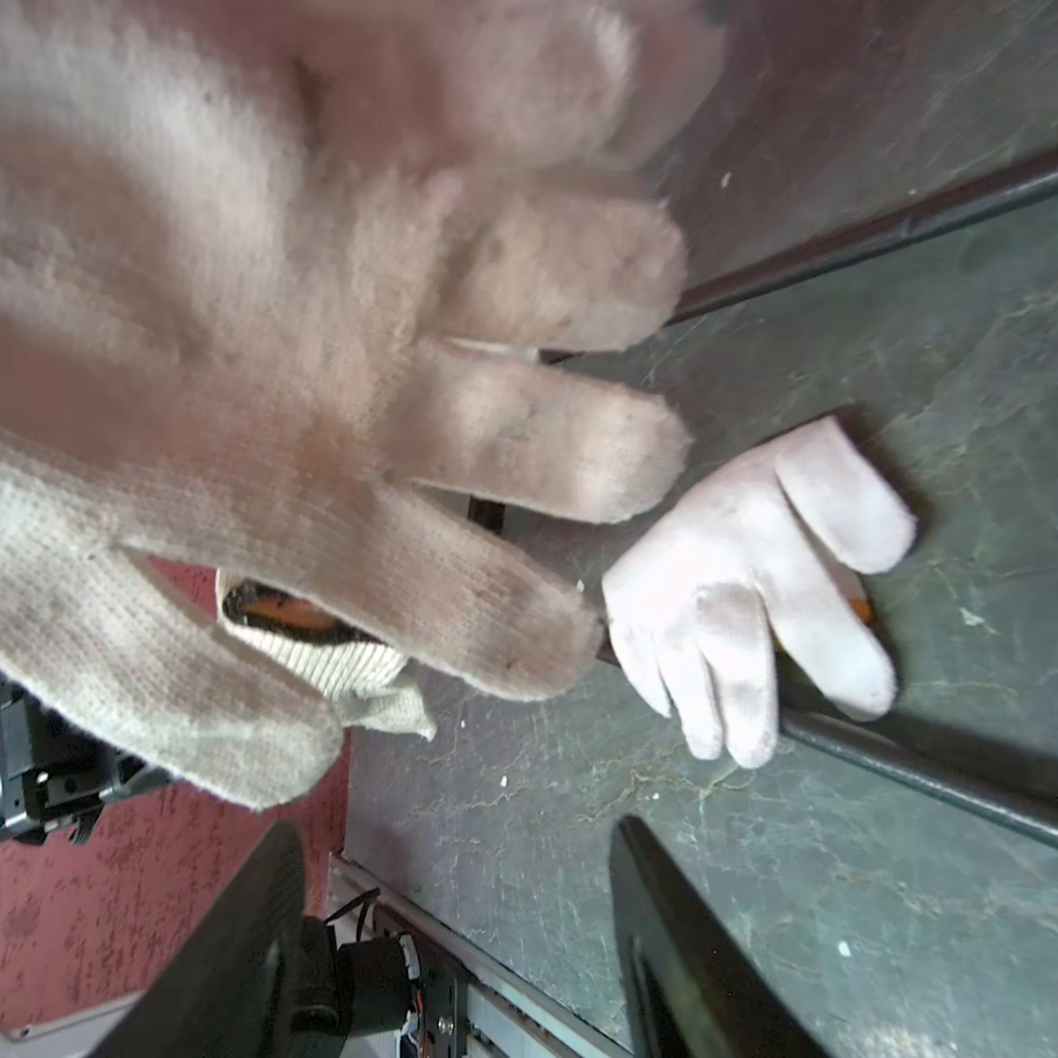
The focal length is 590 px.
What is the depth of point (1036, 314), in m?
0.200
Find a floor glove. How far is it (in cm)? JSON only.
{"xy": [761, 587], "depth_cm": 25.5}
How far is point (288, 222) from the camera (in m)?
0.092
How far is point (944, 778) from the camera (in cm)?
20.0
